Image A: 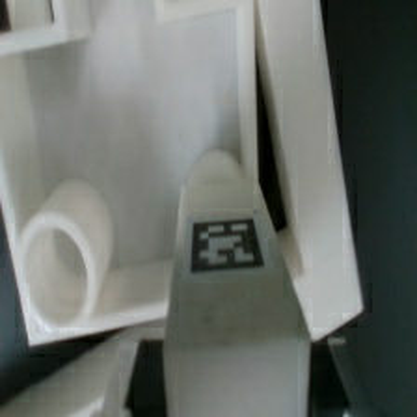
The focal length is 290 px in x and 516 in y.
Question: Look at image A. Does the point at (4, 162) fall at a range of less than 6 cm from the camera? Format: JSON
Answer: {"estimate": false}

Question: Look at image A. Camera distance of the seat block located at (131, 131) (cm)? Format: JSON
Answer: {"estimate_cm": 13.8}

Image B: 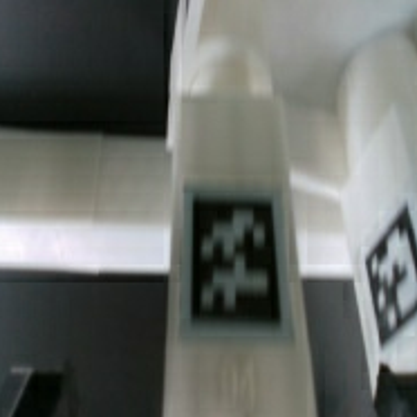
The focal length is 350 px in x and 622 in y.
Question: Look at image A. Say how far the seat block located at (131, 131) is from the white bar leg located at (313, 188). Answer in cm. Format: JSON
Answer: {"estimate_cm": 8.2}

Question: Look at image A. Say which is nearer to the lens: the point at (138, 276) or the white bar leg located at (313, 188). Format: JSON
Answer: {"estimate": "white bar leg located at (313, 188)"}

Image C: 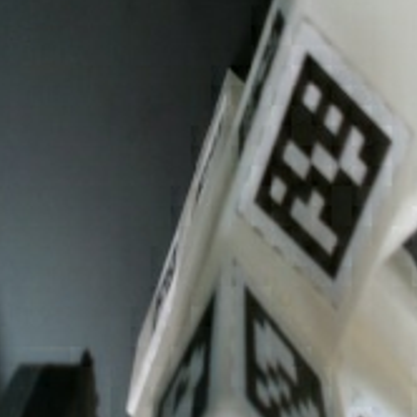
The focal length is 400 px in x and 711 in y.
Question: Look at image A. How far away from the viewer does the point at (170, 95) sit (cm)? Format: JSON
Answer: {"estimate_cm": 13.5}

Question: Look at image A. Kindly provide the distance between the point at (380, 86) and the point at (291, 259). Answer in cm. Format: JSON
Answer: {"estimate_cm": 6.3}

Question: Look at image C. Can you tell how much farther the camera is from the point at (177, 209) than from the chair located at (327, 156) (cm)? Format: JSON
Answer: {"estimate_cm": 10.4}

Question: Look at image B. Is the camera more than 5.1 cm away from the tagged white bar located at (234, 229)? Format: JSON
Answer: {"estimate": true}

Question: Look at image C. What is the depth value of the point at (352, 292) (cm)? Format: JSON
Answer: {"estimate_cm": 7.7}

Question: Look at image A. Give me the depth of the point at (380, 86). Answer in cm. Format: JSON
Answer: {"estimate_cm": 13.7}

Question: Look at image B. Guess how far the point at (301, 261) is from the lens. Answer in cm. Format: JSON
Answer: {"estimate_cm": 15.7}

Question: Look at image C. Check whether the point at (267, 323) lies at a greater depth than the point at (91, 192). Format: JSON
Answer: {"estimate": false}

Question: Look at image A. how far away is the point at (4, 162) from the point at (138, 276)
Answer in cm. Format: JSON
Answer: {"estimate_cm": 6.3}

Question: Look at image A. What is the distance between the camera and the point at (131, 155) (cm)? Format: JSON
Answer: {"estimate_cm": 14.0}

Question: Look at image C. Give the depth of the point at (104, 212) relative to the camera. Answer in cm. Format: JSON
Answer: {"estimate_cm": 17.9}

